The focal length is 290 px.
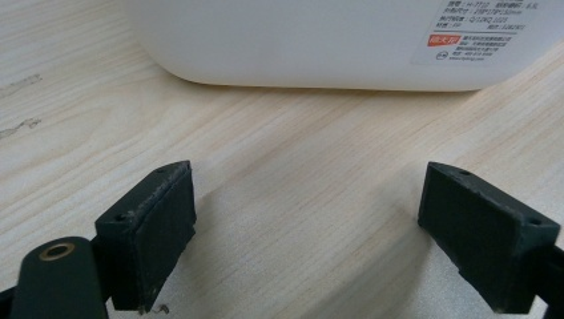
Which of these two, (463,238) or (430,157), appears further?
(430,157)

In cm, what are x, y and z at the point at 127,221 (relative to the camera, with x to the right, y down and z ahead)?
(-3.4, 1.4, 6.4)

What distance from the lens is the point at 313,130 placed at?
15.7cm

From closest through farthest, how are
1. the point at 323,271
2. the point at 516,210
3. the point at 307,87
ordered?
the point at 516,210 → the point at 323,271 → the point at 307,87

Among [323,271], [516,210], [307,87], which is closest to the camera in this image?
[516,210]

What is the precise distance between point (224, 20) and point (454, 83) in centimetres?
11.9

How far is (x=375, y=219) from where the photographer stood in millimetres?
137

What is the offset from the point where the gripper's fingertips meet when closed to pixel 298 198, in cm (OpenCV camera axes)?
(-0.2, 1.1, 2.7)

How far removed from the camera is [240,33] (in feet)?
0.411

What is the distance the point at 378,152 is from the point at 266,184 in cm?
6.1

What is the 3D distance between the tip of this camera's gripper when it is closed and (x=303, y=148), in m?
0.041

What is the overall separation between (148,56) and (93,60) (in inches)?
1.35

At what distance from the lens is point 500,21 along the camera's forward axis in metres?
0.119

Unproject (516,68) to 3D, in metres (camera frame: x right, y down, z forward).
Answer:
(0.115, -0.045, 0.141)

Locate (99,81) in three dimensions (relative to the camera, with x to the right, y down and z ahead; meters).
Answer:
(-0.109, -0.047, 0.171)

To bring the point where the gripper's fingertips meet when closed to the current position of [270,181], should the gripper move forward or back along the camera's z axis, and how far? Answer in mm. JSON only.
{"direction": "forward", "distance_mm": 31}

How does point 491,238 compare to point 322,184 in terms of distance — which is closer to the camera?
point 491,238

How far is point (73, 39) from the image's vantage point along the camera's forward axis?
0.186m

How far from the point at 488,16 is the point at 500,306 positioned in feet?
0.361

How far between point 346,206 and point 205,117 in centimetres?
8.9

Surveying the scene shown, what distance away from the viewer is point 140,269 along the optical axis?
0.216 ft

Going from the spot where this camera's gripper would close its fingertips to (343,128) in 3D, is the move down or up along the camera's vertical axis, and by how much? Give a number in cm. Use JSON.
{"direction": "up", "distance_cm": 2.5}

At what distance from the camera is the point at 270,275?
0.410 feet

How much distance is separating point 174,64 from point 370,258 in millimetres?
132

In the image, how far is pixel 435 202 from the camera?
98 millimetres

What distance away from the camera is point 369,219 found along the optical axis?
0.448 feet

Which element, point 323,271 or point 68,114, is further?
point 68,114
